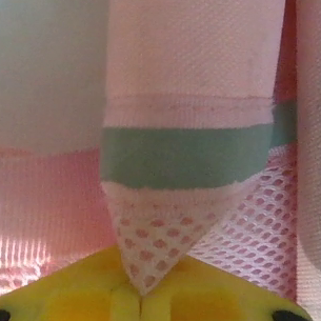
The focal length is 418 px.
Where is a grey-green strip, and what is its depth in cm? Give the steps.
Pixel: (187, 157)
Edge pixels: (196, 129), (204, 187)
Span in pixels = sqrt((204 - 196)^2 + (187 - 129)^2) = 59 px
Physical span: about 1.0 cm
Depth = focal length * physical span / span in pixels = 418 * 1.0 / 59 = 7.1 cm
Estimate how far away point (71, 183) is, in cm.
10.1
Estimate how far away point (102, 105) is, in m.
0.125
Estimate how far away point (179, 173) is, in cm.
7.3
